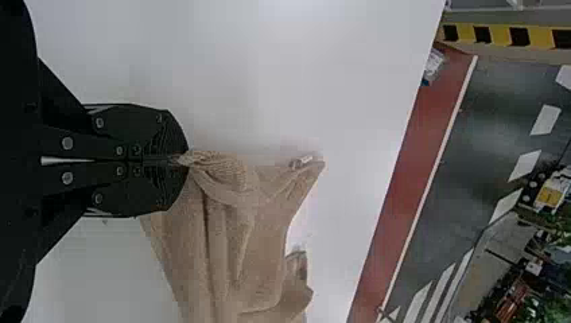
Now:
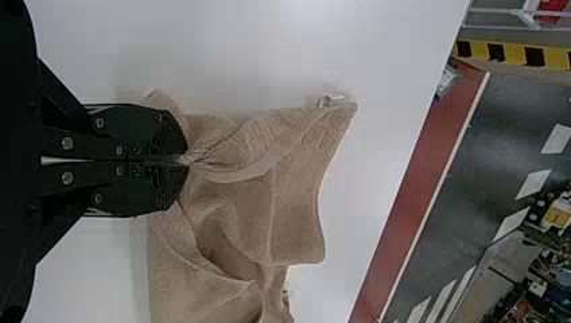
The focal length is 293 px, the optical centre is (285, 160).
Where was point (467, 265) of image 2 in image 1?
[465, 249]
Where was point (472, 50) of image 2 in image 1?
[458, 33]
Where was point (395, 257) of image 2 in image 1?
[394, 245]
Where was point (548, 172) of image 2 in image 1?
[538, 153]
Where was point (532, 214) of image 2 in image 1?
[525, 195]
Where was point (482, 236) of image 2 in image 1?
[478, 219]
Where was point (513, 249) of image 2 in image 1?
[509, 231]
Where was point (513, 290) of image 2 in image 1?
[510, 270]
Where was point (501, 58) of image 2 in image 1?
[487, 40]
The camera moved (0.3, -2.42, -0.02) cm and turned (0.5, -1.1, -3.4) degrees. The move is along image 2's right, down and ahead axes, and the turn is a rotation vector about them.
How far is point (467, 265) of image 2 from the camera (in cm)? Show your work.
In image 1: (465, 249)
Lens distortion: small
Without the rotation = (465, 249) rotated by (-0.5, 1.1, 3.4) degrees = (468, 264)
Shift in x = 468 - 467 = 1 px, too small to triangulate
Depth ≈ 516.7 cm
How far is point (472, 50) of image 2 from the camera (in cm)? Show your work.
In image 1: (458, 33)
Lens distortion: small
Without the rotation = (458, 33) rotated by (-0.5, 1.1, 3.4) degrees = (472, 45)
Shift in y = 45 - 50 = -5 px, too small to triangulate
Depth ≈ 183.3 cm
